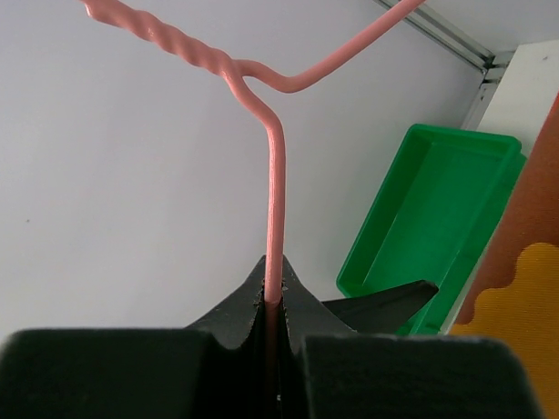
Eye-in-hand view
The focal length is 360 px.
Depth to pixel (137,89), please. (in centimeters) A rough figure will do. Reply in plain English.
The distance between the lens and pixel (137,89) is 55cm.
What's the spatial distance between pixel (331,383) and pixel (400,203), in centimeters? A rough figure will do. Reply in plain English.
Between pixel (331,383) and pixel (400,203), the distance is 75cm.
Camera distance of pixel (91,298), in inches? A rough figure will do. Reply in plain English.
The camera sees pixel (91,298) at a depth of 25in.
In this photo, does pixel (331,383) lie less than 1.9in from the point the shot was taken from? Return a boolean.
true
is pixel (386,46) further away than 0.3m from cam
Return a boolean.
true
